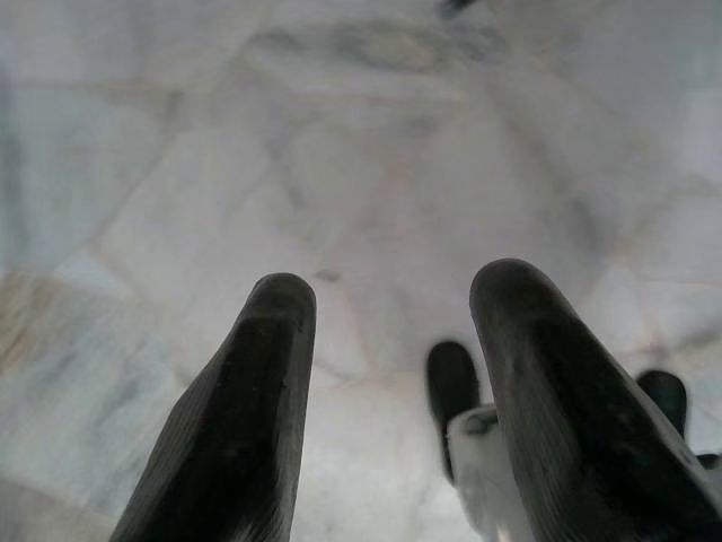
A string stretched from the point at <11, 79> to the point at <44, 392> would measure fifty-nine centimetres.
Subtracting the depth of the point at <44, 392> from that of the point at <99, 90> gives thirteen centimetres.
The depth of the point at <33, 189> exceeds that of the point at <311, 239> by fourteen centimetres.
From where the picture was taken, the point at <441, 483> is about sixty-two centimetres away.
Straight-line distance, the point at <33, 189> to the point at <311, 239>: fifty-four centimetres.
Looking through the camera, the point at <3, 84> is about eighty-five centimetres away.
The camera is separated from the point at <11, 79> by eighty-five centimetres.
